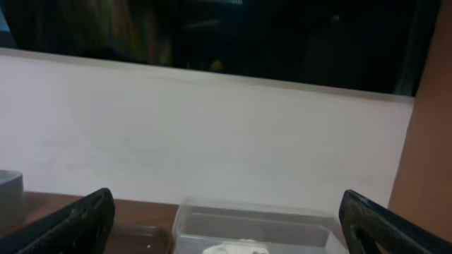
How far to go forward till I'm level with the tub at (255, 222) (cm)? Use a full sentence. Ignoring sideways offset, the tub at (255, 222) is ahead of the fingertips along the approach axis by 29 cm.
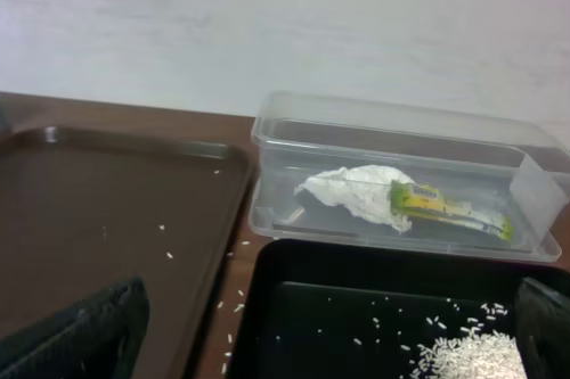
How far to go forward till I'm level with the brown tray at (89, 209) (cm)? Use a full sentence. Ignoring sideways offset, the brown tray at (89, 209) is ahead of the fingertips along the approach axis by 24 cm.
